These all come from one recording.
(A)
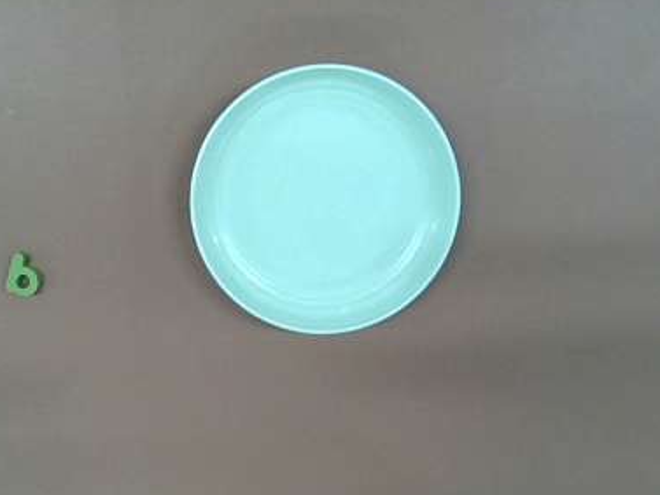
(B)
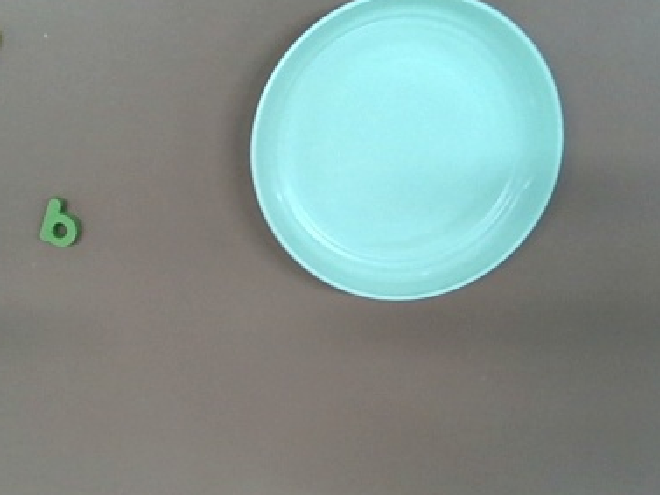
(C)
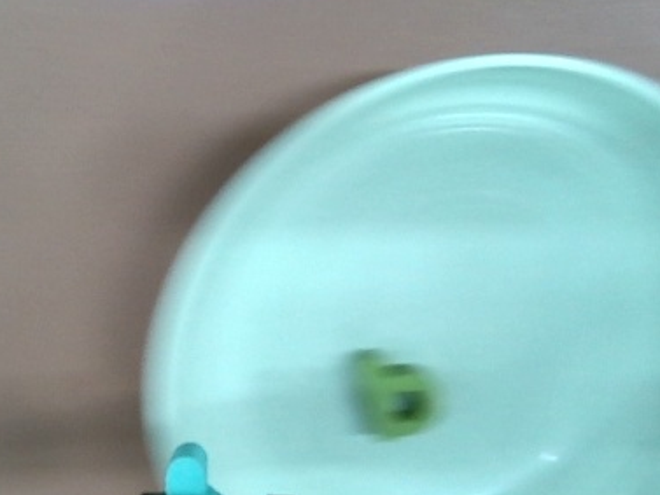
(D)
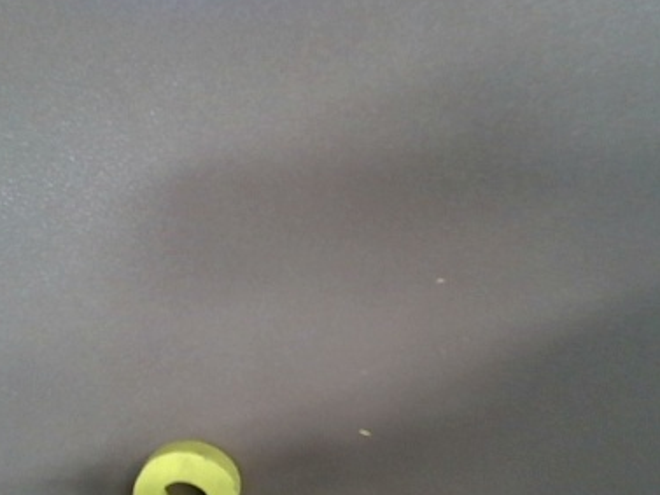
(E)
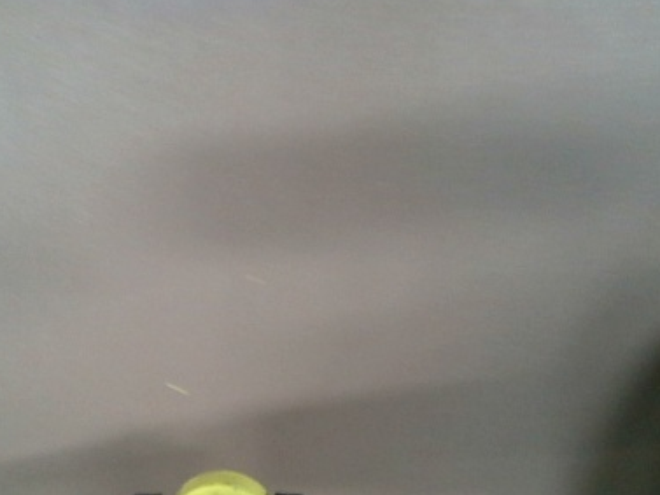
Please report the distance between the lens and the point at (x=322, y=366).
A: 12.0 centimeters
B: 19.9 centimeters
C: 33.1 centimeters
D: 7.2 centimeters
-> B: 19.9 centimeters
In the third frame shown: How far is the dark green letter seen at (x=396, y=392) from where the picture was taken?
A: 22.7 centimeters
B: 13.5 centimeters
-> A: 22.7 centimeters
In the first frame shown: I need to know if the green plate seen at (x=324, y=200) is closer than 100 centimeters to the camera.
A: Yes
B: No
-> A: Yes
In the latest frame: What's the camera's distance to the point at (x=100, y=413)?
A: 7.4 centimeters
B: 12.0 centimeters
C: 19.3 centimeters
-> C: 19.3 centimeters
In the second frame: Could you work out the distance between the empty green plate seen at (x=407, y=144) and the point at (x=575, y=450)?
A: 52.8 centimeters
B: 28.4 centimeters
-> B: 28.4 centimeters
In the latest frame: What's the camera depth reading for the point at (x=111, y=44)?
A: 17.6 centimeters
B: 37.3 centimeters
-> A: 17.6 centimeters
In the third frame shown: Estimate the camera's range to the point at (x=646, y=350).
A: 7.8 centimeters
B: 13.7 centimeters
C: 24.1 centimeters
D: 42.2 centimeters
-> C: 24.1 centimeters
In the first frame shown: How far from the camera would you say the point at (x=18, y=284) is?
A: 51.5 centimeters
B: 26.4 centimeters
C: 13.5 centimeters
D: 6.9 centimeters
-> A: 51.5 centimeters
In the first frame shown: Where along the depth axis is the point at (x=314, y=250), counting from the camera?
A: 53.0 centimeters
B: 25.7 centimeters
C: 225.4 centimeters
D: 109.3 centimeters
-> A: 53.0 centimeters
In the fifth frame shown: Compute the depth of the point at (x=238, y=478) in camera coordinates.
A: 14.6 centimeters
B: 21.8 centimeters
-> A: 14.6 centimeters
